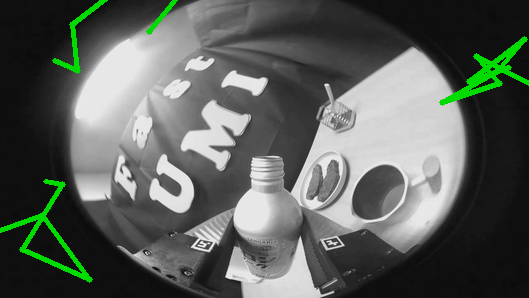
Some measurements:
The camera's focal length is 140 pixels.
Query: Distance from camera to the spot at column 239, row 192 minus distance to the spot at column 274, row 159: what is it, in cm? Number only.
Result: 49.3
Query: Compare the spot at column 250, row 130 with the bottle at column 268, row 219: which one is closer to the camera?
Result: bottle at column 268, row 219
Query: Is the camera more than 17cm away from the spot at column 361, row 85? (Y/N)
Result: Y.
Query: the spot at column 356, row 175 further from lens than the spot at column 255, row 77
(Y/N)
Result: N.
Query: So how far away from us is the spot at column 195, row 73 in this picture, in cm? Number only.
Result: 69.4
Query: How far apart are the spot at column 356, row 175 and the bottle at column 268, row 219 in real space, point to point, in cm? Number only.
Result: 28.2
